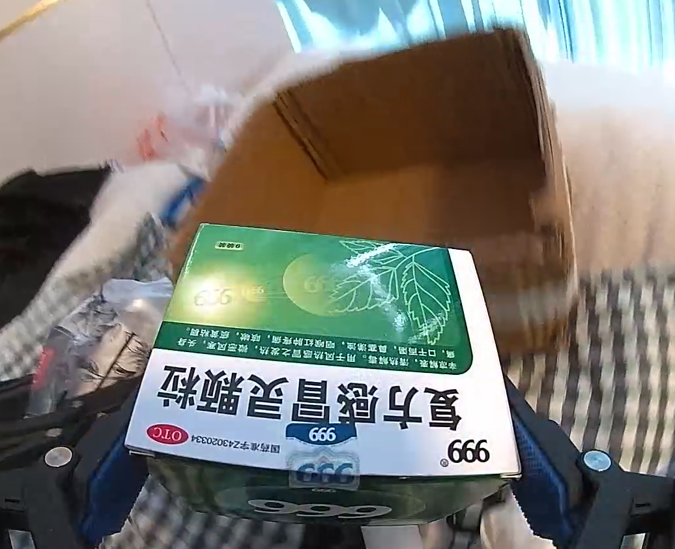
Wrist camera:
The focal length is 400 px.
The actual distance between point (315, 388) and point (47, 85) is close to 976 millimetres.
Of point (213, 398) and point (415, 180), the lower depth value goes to point (213, 398).
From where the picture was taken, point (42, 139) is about 701 millimetres away.
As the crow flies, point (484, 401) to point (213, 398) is 62 millimetres.
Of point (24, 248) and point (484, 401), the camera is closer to point (484, 401).
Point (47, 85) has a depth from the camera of 660 millimetres.
